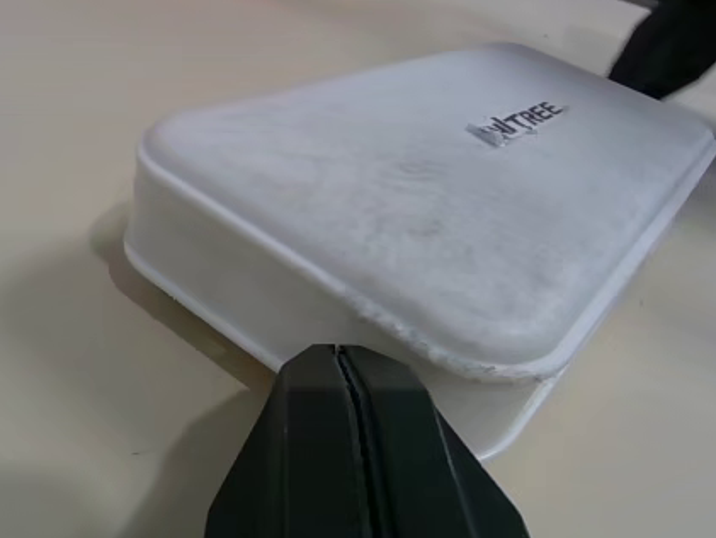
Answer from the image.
Can you tell how far the surface at (x=187, y=235) is from the camera?
A: 23.3 centimetres
B: 11.5 centimetres

B

Is the surface at (x=431, y=419) nearer than 4 centimetres to the camera or not?
A: Yes
B: No

B

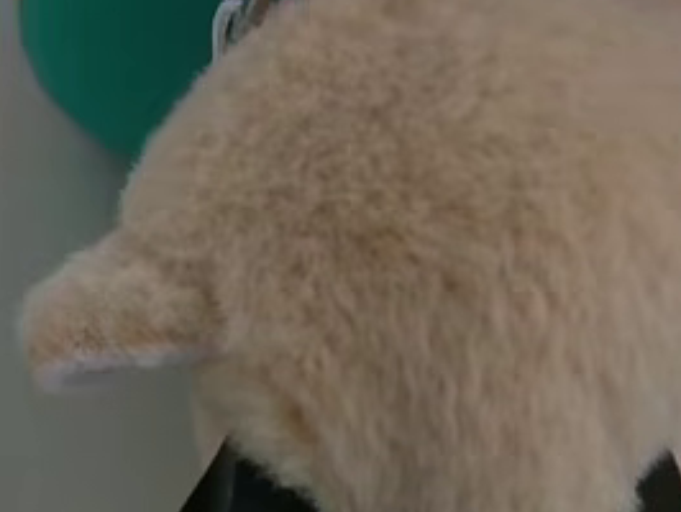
Can you tell how far the surface at (x=439, y=218) is from the camera?
A: 21.1 centimetres
B: 6.8 centimetres
C: 12.0 centimetres

B

Is the surface at (x=375, y=459) nearer than 4.4 centimetres to the camera or not?
A: Yes
B: No

B

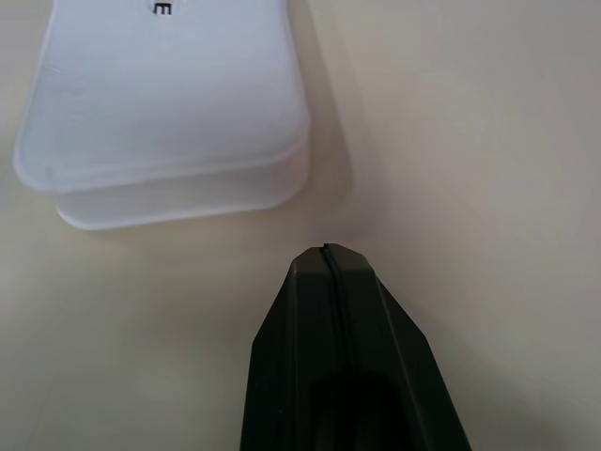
Can you tell how far the surface at (x=153, y=218) is from the camera?
A: 3.0 centimetres
B: 1.6 centimetres
C: 10.8 centimetres
D: 5.7 centimetres

C

Is the surface at (x=44, y=62) nearer than 5 centimetres to the camera or not?
A: No
B: Yes

A

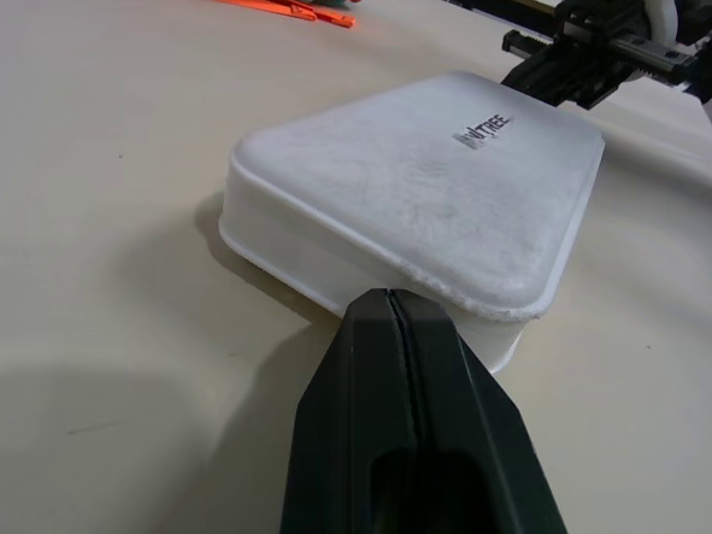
Can you tell how far the surface at (x=363, y=24) is from the camera?
A: 20.0 centimetres
B: 43.5 centimetres

B

Is the surface at (x=516, y=177) nearer than 30 centimetres to the camera or not?
A: Yes
B: No

A

